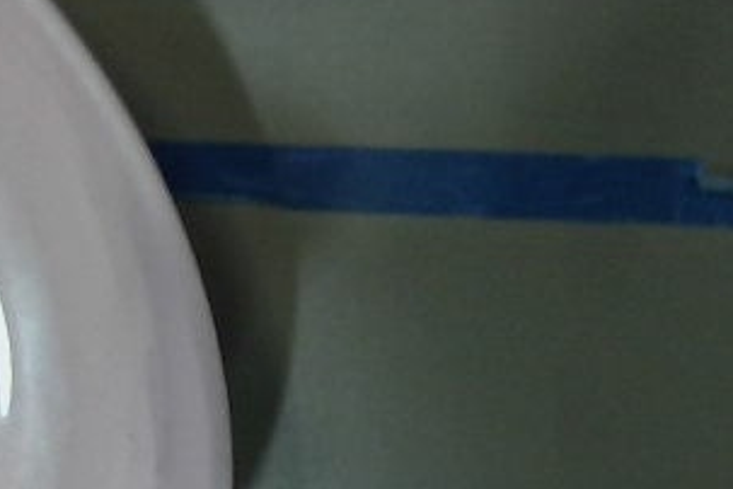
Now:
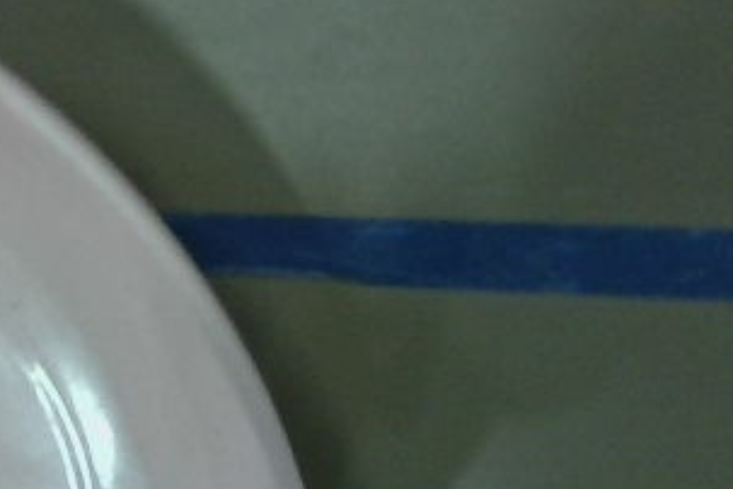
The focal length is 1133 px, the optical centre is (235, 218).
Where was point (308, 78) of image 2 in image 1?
[284, 11]
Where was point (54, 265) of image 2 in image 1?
[33, 184]
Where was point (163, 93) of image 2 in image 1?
[145, 21]
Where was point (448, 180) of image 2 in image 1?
[411, 113]
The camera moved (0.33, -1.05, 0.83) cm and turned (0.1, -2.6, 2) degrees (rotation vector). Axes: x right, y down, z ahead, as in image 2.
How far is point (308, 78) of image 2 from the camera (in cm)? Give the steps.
In image 1: (284, 11)
Lens distortion: small
With the camera's turn undone = (284, 11) rotated by (-0.1, 2.6, -2) degrees = (328, 10)
Parallax in y = 10 - 78 = -68 px
Pixels from centre = 10 - 218 = -208 px
Depth = (focal length * move down - pixels from centre * move ahead) / parallax = (1133 * (-1.05) - (-208) * 0.83) / (-68) = (-1189.65 - (-172.64)) / (-68) = -1017.01 / (-68) = 15.0 cm
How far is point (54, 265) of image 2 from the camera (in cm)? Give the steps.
In image 1: (33, 184)
Lens distortion: small
With the camera's turn undone = (33, 184) rotated by (-0.1, 2.6, -2) degrees = (85, 192)
Parallax in y = 192 - 265 = -73 px
Pixels from centre = 192 - 218 = -26 px
Depth = (focal length * move down - pixels from centre * move ahead) / parallax = (1133 * (-1.05) - (-26) * 0.83) / (-73) = (-1189.65 - (-21.58)) / (-73) = -1168.07 / (-73) = 16.0 cm
